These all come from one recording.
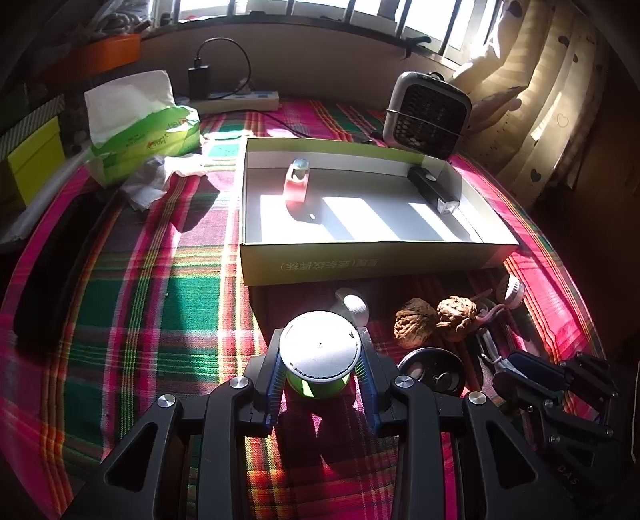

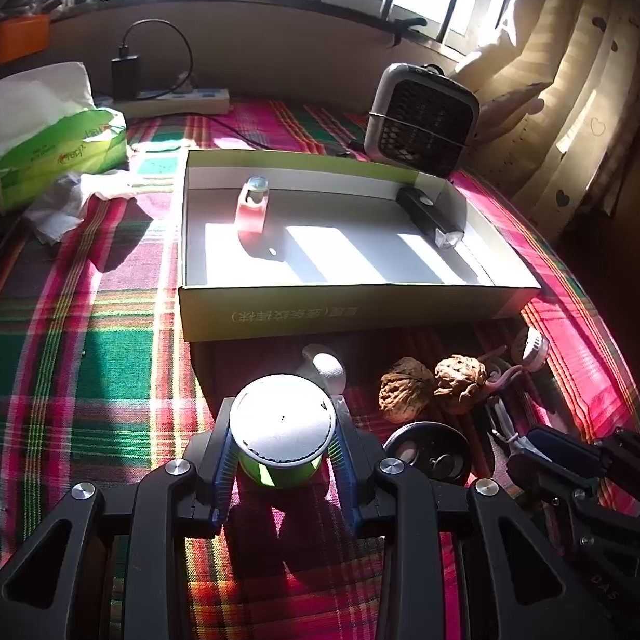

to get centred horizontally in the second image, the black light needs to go left.
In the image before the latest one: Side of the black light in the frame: right.
